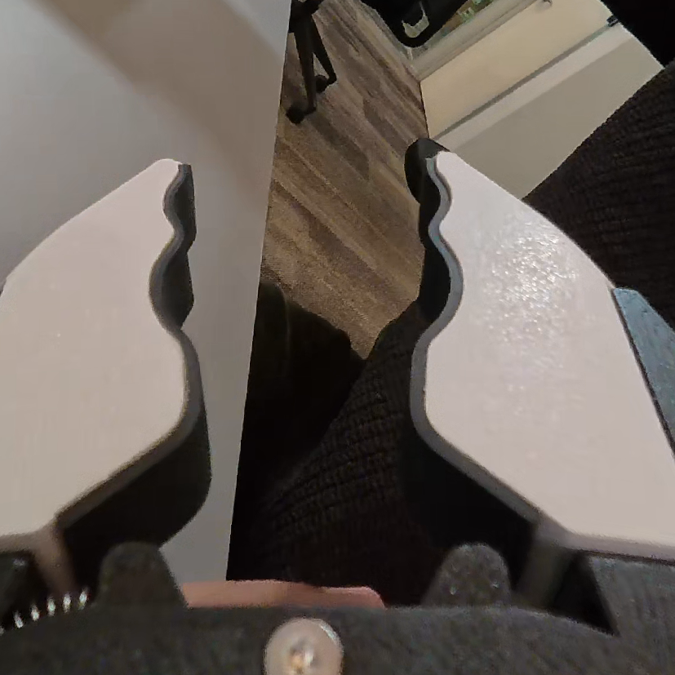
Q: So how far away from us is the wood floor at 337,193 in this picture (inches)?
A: 87 in
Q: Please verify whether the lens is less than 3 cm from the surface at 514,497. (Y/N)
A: N
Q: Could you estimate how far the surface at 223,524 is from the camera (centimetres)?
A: 19 cm
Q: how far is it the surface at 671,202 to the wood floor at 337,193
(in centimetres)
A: 199 cm
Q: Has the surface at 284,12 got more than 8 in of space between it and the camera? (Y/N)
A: Y
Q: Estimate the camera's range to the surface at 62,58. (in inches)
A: 8 in
